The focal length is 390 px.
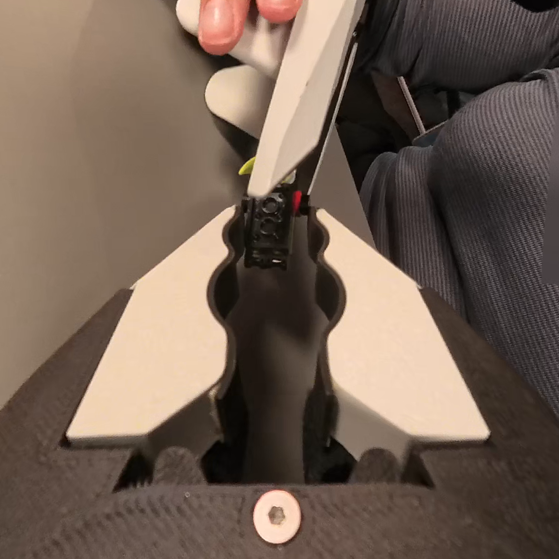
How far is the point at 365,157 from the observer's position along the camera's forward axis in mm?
429

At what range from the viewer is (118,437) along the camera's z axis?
0.065m

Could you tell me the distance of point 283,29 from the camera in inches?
4.66

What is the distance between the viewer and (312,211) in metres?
0.138

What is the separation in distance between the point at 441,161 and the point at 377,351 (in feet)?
1.001

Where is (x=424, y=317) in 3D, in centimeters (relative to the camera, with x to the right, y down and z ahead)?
(3.2, 0.8, 8.8)

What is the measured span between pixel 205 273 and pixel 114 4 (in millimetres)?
137

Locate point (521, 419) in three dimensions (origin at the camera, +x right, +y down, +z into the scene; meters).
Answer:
(0.041, 0.023, 0.068)

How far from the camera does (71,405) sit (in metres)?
0.070

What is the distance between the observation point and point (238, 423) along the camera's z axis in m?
0.142

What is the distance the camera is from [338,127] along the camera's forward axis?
0.450m

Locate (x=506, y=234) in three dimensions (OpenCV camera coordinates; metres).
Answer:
(0.162, -0.033, 0.274)

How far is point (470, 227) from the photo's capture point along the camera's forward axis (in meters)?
0.299

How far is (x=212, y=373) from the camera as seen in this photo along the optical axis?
7.5 cm
